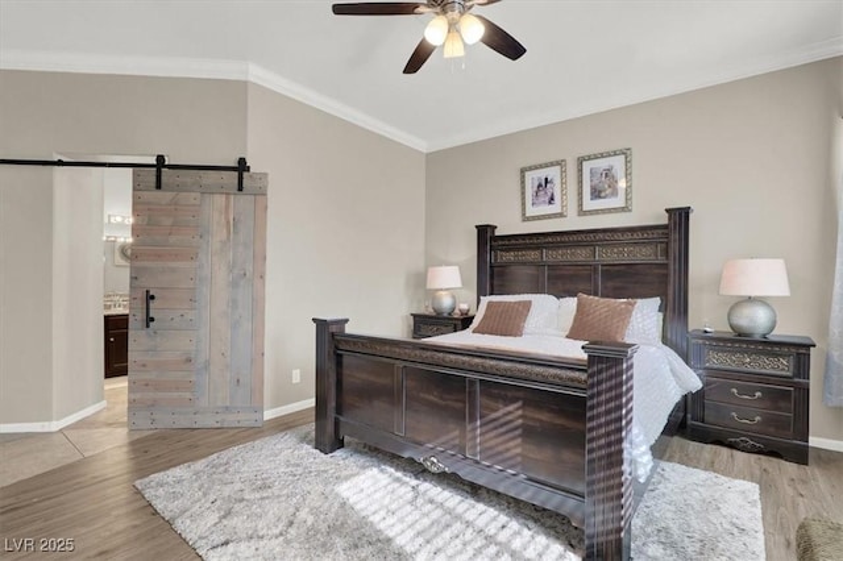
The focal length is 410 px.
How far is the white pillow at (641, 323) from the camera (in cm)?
315.8
